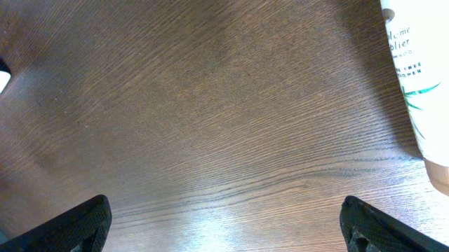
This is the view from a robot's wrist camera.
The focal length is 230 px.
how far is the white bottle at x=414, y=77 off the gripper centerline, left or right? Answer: Right by 11.0 cm
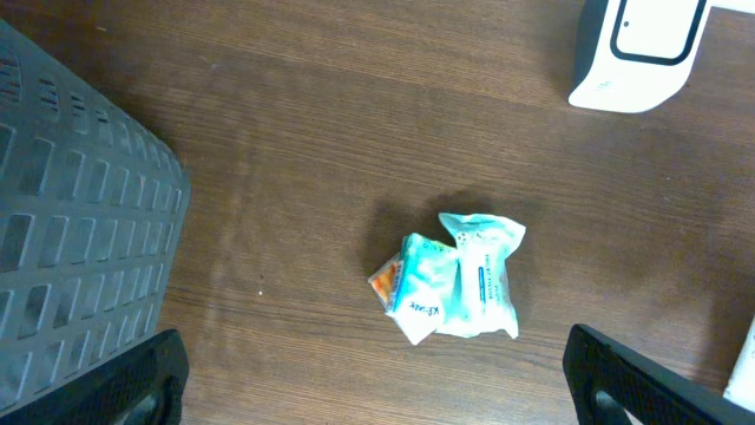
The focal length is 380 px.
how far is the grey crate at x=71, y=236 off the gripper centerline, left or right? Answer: Left by 17.5 cm
